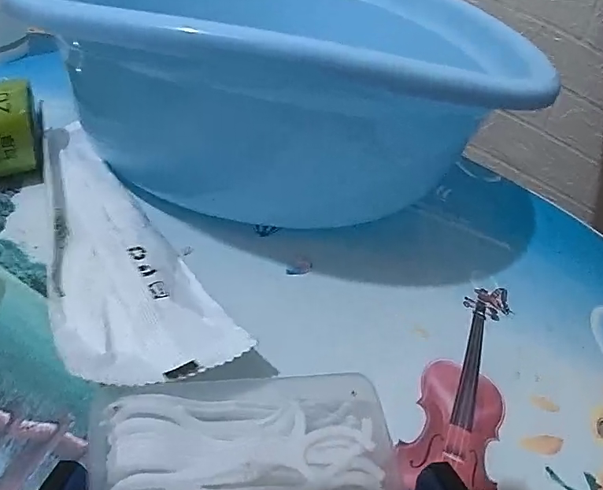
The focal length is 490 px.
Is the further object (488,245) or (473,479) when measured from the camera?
(488,245)

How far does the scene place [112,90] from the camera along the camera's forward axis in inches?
5.94

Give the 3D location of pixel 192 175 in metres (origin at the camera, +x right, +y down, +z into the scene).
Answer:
(-0.039, -0.026, 0.172)

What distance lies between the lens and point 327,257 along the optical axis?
0.20 m

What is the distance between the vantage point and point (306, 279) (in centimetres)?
18.9

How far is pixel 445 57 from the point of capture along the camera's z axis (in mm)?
264

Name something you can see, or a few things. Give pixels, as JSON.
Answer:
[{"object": "clear floss-pick box", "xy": [245, 488]}]

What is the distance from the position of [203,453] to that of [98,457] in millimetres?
25

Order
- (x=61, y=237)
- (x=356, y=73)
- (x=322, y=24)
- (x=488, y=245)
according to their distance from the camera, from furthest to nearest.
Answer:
(x=322, y=24)
(x=488, y=245)
(x=61, y=237)
(x=356, y=73)

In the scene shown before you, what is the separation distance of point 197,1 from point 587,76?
0.53 m

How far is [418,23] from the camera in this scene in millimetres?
280

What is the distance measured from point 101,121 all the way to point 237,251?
76mm

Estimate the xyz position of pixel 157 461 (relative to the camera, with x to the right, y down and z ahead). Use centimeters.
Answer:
(-3.3, 4.9, 9.9)

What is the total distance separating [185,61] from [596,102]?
642 millimetres

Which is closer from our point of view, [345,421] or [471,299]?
[345,421]

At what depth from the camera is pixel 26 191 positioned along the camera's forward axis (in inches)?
7.76

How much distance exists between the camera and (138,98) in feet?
0.48

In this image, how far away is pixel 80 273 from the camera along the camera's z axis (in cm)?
14.8
